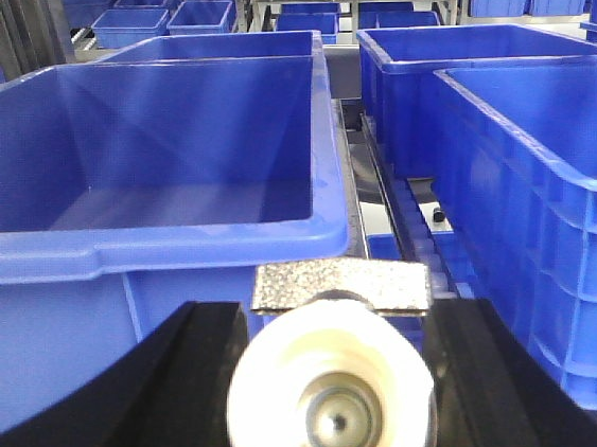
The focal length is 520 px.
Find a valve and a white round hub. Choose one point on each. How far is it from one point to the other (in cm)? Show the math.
Valve: pixel (341, 285), depth ≈ 10.6 cm
White round hub: pixel (331, 392), depth ≈ 9.3 cm
Offset in the image plane ≈ 1.6 cm
Depth offset = 10.6 − 9.3 = 1.3 cm
Straight-line distance = √(offset in the image plane² + depth offset²) = √(1.6² + 1.3²) = 2.1 cm
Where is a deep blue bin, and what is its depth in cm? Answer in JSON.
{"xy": [160, 245], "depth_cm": 24.2}
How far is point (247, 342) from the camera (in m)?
0.11
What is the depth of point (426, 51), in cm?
101.4
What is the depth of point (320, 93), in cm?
46.7
